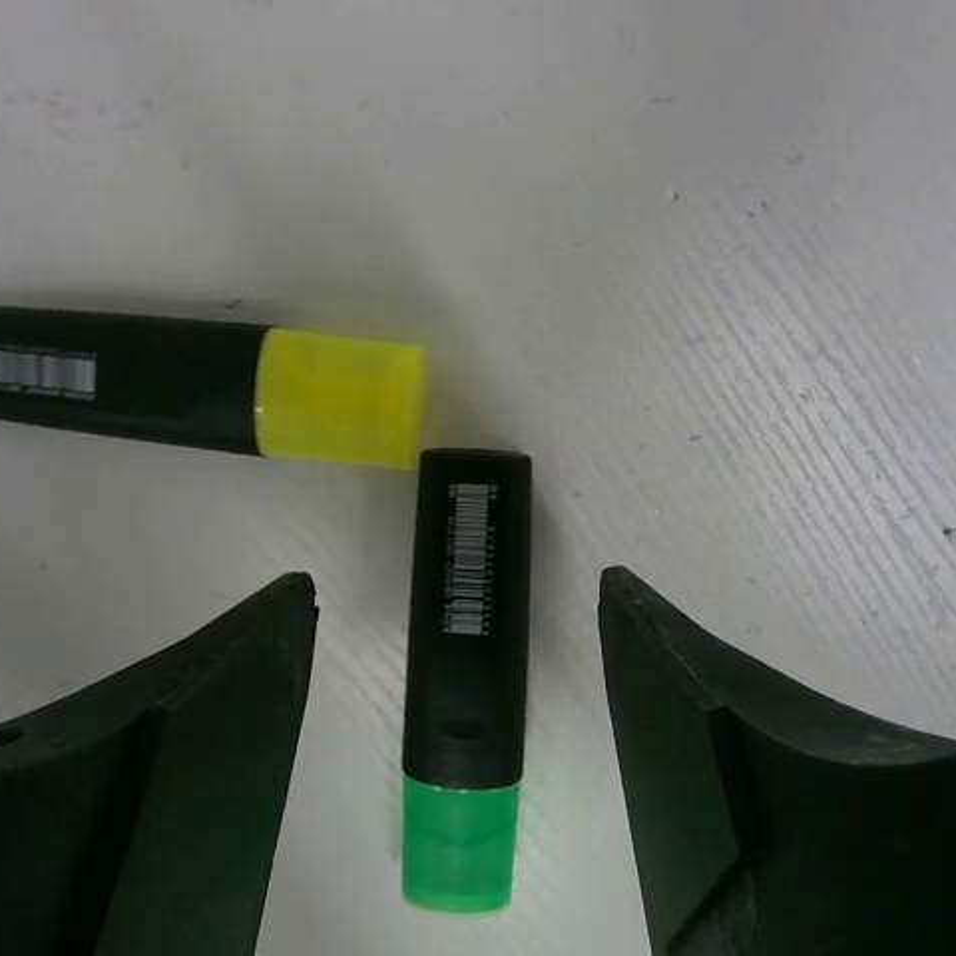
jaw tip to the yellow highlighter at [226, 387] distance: 0.061 m
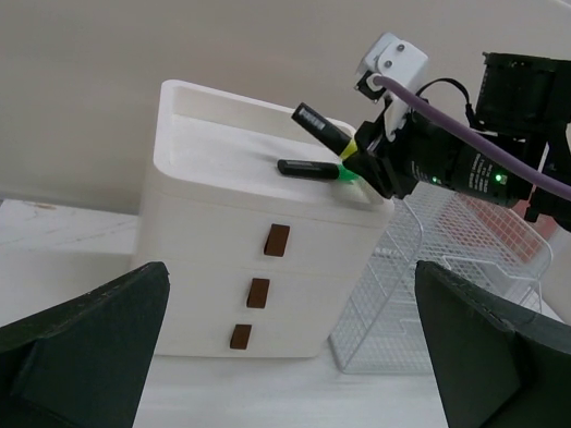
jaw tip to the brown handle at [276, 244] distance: 0.302 m
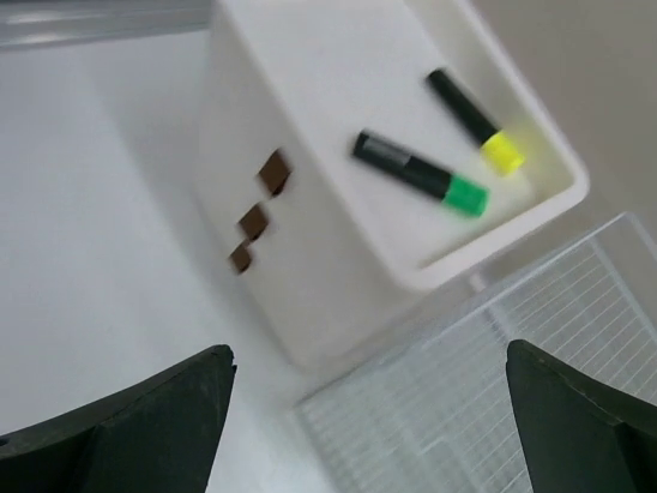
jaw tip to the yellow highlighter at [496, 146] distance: 0.286 m
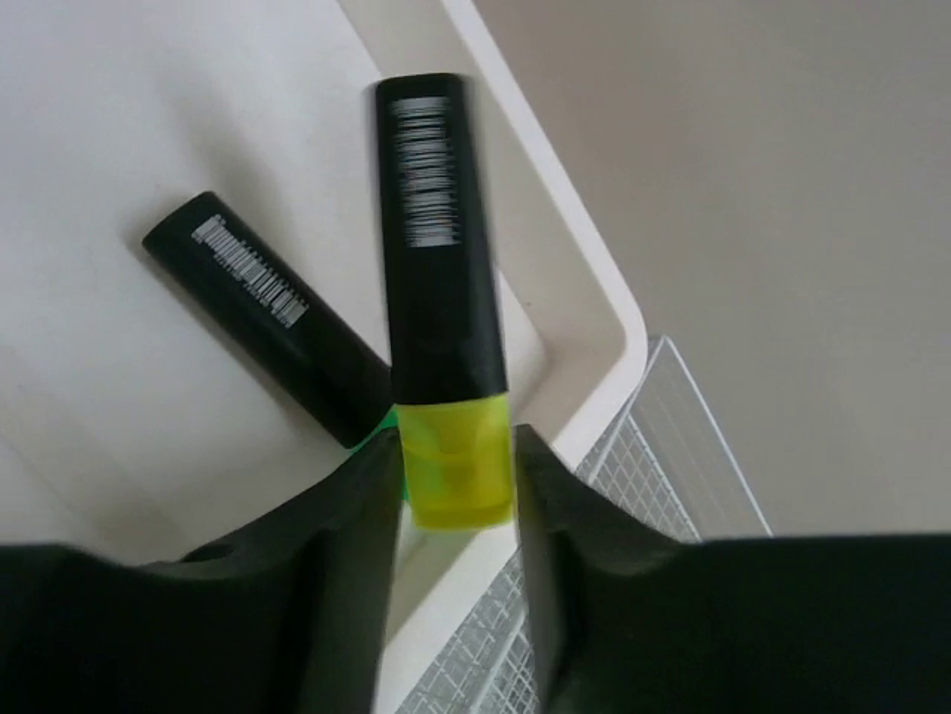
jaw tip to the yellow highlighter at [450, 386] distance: 0.023 m
